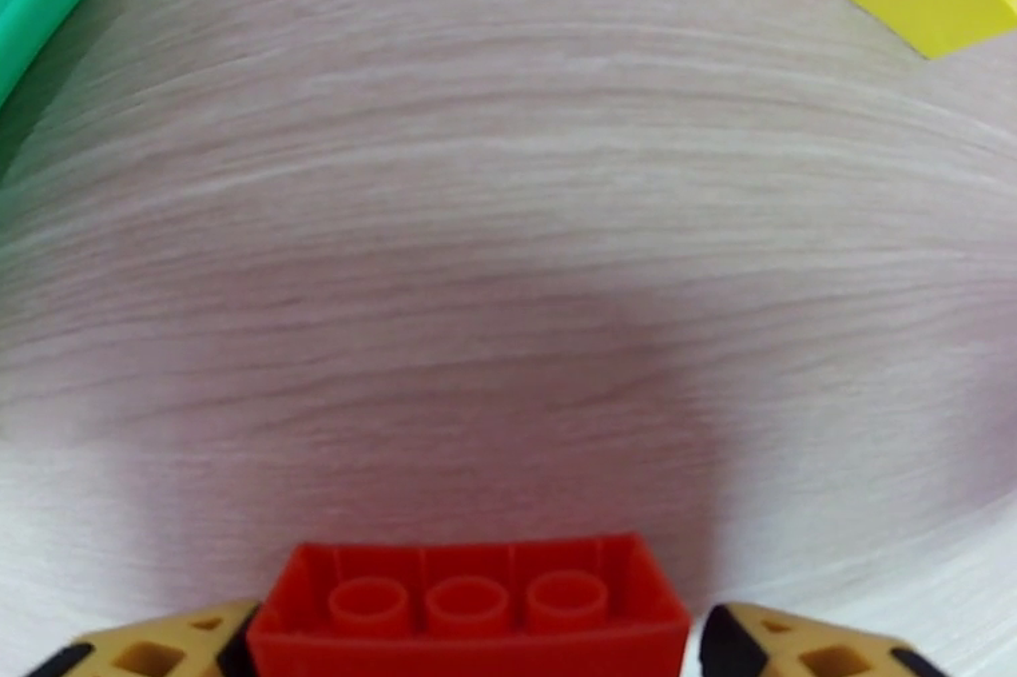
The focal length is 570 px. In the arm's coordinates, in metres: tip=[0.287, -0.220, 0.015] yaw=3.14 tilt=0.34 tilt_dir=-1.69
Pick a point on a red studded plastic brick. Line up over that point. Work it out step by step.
Red studded plastic brick: pixel (517, 640)
Going straight down, the gripper lands at: (500, 636)
Error right in the image: about 0.001 m
Error up in the image: about 0.015 m
Image right, in the arm's axes = (cos(yaw), sin(yaw)) = (cos(3.14), sin(3.14)) = (-1.000, 0.002)
Image up, in the arm's axes = (-sin(yaw), cos(yaw)) = (-0.002, -1.000)
Move = error right * image right + error up * image up = 0.001 * (-1.000, 0.002) + 0.015 * (-0.002, -1.000) = (-0.001, -0.015) m
Goal = tip + move = (0.287, -0.220) + (-0.001, -0.015) = (0.286, -0.235) m
Length of the move = sqrt((-0.001)^2 + (-0.015)^2) = 0.015 m
Lined up already (within 0.02 m)? 0.015 < 0.02, so yes
